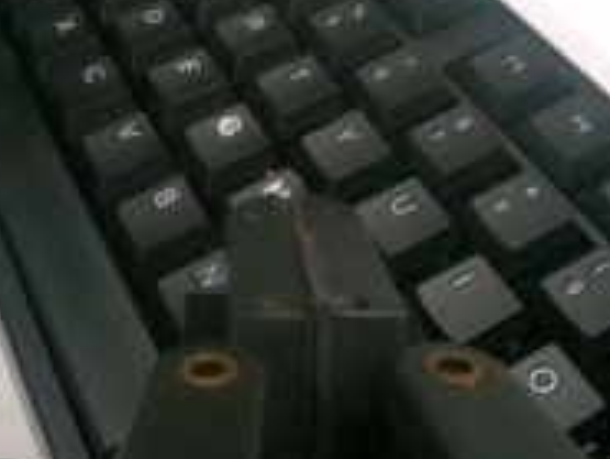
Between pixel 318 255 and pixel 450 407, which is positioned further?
pixel 318 255

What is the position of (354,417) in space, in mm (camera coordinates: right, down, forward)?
(5, 20, 78)

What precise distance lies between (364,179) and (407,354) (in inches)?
2.73

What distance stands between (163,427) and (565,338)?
84 mm

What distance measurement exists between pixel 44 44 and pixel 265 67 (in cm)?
5.1

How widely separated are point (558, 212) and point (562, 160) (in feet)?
0.043

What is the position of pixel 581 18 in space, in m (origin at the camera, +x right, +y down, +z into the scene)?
(0.071, -0.055, 0.192)

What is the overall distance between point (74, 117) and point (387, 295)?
0.307 feet

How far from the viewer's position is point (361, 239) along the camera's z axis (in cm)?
9.1

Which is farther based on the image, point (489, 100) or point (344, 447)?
point (489, 100)

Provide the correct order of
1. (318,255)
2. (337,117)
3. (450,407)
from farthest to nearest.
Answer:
(337,117) → (318,255) → (450,407)

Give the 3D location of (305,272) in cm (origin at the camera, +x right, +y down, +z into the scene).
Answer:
(0.0, 0.5, 8.4)

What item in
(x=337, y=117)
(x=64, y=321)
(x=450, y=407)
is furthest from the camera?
(x=337, y=117)

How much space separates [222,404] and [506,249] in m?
0.079

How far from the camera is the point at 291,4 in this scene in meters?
0.164

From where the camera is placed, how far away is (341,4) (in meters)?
0.163

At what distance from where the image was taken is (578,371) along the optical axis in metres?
0.120

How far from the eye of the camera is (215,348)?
7.2 cm

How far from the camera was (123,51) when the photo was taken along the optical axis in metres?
0.159

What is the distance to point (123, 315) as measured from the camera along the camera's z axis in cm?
12.5

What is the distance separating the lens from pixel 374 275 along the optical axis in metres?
0.083

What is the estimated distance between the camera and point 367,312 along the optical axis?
76 millimetres

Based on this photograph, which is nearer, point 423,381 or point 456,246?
point 423,381
